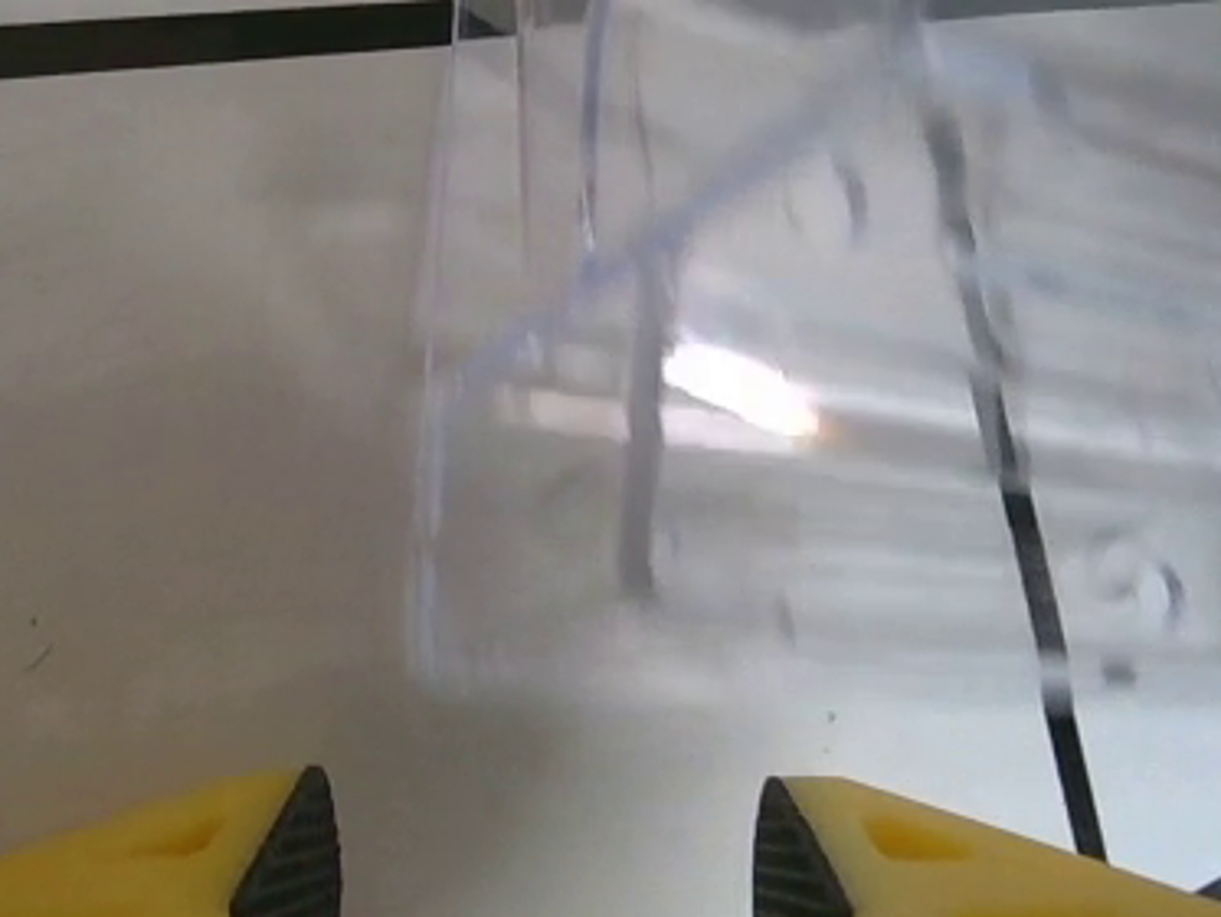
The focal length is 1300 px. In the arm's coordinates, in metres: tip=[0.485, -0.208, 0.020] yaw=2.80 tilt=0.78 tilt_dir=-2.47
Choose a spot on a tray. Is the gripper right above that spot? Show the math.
Tray: at (957, 391)
Where the gripper would land: (482, 814)
Offset right in the picture ≈ 0.051 m
Offset up in the picture ≈ 0.037 m
Picture right, in the arm's axes = (cos(yaw), sin(yaw)) = (cos(2.80), sin(2.80)) = (-0.942, 0.335)
Picture up, in the arm's axes = (-sin(yaw), cos(yaw)) = (-0.335, -0.942)
Move = offset right * picture right + offset up * picture up = 0.051 * (-0.942, 0.335) + 0.037 * (-0.335, -0.942) = (-0.060, -0.018) m
Target = tip + move = (0.485, -0.208) + (-0.060, -0.018) = (0.425, -0.226) m
Distance to move = sqrt((-0.060)^2 + (-0.018)^2) = 0.063 m
Lined up (within 0.02 m)? 0.063 >= 0.02, so no
